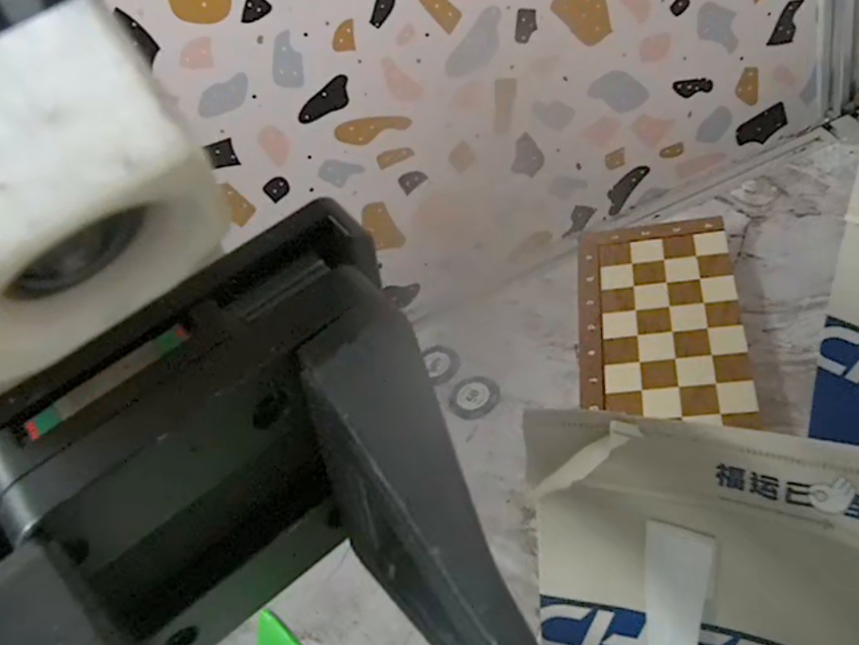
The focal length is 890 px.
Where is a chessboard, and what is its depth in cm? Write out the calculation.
Position in the image: (660, 309)
Edge pixels: (579, 341), (741, 321)
Apparent span = √((741 - 579)² + (341 - 321)²) = 163 px
True span ≈ 11.9 cm
Depth = focal length × true span / apparent span = 890 × 11.9 / 163 = 65.0 cm
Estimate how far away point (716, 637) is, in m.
0.35
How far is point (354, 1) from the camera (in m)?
0.71
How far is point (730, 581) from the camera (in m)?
0.33
